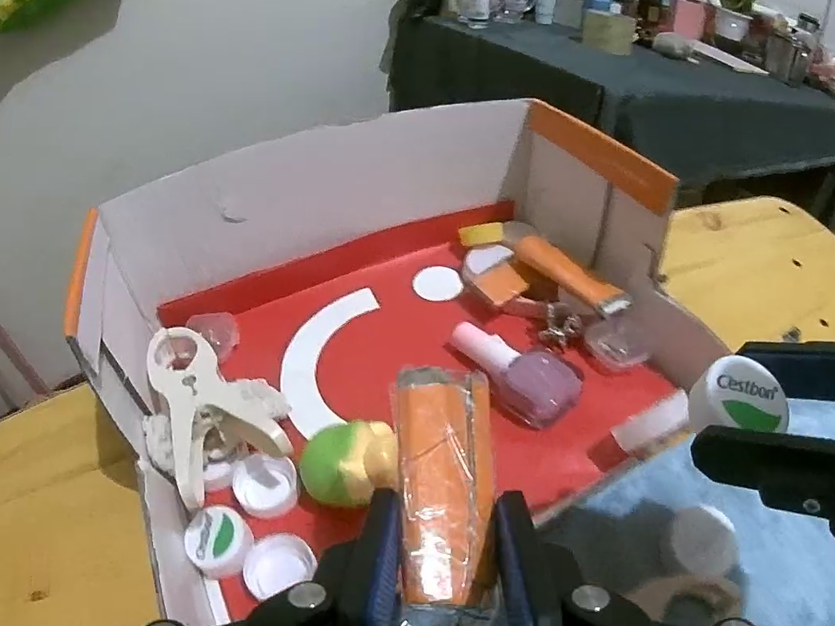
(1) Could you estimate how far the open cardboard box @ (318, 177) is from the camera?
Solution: 26.0 centimetres
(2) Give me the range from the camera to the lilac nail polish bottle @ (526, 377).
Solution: 24.3 centimetres
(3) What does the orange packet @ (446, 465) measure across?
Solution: 2.3 centimetres
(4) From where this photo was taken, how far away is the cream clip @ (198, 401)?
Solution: 19.9 centimetres
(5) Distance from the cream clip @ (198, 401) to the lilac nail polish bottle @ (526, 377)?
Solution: 15.7 centimetres
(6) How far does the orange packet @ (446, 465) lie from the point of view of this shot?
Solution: 11.7 centimetres
